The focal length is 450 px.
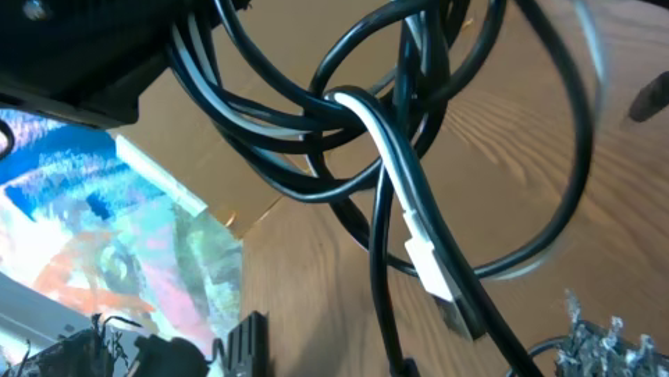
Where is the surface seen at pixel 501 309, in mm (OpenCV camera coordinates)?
(143, 104, 388)

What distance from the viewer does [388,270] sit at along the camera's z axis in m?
0.539

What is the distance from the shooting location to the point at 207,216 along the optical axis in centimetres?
100.0

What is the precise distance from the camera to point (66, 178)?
922 millimetres

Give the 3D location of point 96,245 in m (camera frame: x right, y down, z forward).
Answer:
(-0.530, 0.127, 0.985)

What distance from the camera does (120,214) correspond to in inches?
38.17

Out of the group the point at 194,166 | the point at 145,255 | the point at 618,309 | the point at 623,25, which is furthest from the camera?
the point at 145,255

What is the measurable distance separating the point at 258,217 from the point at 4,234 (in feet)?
1.773

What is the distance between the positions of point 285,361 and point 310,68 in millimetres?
578

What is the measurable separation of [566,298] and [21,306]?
18.56 inches

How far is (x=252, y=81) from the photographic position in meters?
0.905

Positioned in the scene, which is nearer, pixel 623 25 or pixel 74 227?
pixel 623 25

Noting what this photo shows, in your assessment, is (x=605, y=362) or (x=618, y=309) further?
(x=618, y=309)

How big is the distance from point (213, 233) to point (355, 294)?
553 millimetres

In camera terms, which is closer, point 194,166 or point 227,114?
point 227,114

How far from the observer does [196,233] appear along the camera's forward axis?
3.318 ft

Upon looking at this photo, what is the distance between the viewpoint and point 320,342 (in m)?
0.537

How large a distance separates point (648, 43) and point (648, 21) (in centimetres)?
4.6

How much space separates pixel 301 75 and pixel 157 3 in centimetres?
79.0

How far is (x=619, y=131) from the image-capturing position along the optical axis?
434mm

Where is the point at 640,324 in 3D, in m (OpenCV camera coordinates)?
(0.204, 0.091, 0.301)

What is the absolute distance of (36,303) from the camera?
0.410m

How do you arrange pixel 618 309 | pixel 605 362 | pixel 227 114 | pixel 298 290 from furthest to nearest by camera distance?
pixel 298 290 → pixel 618 309 → pixel 227 114 → pixel 605 362
